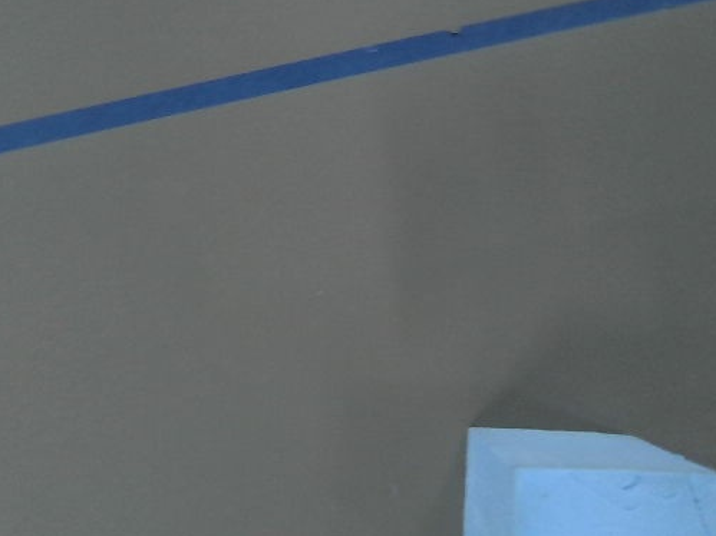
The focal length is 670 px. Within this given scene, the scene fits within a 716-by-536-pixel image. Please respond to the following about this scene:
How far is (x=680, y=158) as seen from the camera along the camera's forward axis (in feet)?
0.860

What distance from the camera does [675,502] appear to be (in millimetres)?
193

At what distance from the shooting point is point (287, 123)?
0.252 meters

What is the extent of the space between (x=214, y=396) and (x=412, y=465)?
7.8 cm

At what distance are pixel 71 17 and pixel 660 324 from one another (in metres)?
0.253

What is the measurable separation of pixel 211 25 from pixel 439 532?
21.0 cm

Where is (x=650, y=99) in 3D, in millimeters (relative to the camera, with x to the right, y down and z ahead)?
(113, -65, 262)

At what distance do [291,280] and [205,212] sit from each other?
0.041 meters

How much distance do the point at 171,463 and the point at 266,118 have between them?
0.134m

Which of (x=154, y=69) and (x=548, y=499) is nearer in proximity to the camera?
(x=548, y=499)

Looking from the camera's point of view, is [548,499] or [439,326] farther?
[439,326]

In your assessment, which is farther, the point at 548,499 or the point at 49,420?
the point at 49,420

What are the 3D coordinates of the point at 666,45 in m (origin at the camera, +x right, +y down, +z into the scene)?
(0.120, -0.087, 0.263)

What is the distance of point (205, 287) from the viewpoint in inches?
9.77

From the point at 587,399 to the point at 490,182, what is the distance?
0.090 metres

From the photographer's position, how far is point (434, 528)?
0.251 m

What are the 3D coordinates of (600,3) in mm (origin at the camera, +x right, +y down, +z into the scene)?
(94, -103, 261)

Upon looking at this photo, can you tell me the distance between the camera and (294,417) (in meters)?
0.249

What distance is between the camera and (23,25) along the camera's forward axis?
0.246m

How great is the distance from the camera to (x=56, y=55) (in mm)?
247

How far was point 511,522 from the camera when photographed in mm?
193
